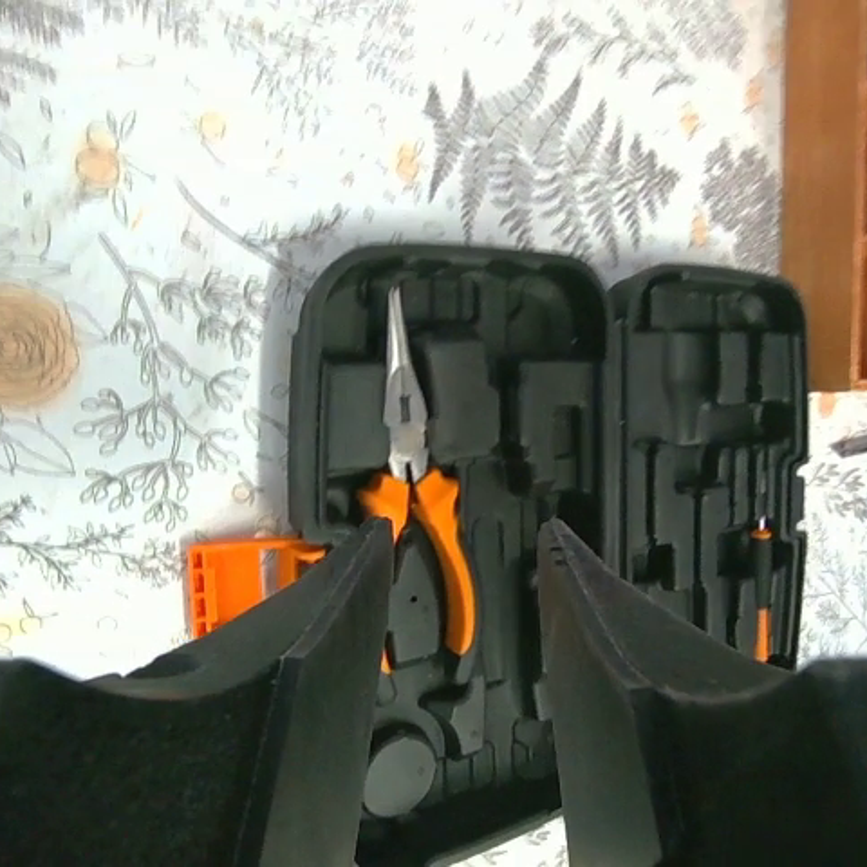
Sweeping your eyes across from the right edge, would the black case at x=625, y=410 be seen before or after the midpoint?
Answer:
before
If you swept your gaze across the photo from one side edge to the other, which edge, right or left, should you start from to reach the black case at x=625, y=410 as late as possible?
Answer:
left
